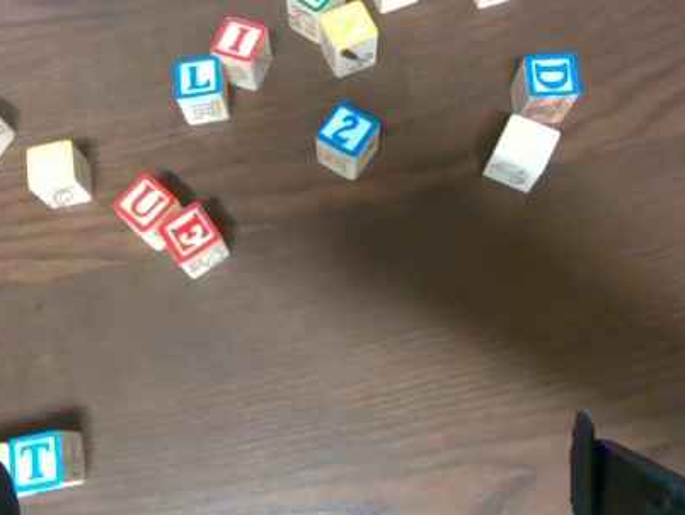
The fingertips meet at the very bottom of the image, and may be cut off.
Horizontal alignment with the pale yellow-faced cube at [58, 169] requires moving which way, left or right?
Left.
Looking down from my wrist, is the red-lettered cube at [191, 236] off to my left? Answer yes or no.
Yes.
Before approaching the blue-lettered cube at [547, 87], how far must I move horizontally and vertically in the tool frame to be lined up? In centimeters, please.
15.7 cm to the right; 5.2 cm up.
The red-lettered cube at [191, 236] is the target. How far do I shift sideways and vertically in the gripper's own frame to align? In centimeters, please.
5.8 cm to the left; 2.9 cm down.
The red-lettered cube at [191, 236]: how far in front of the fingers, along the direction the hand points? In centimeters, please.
24.5 cm.
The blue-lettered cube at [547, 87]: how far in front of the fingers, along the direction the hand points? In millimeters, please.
288 mm.
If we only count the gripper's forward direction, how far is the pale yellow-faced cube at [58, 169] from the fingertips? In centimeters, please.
28.1 cm.
